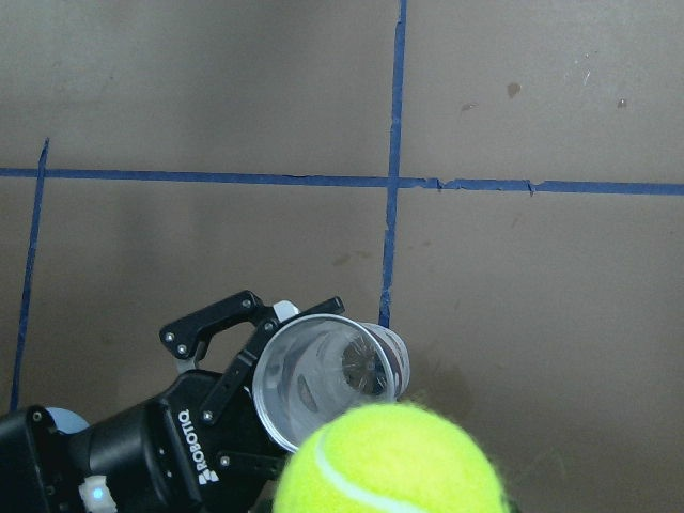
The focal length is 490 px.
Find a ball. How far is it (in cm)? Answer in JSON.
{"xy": [392, 463], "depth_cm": 14.4}
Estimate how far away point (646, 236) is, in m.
0.430
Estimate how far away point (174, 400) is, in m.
0.268
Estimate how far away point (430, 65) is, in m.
0.482
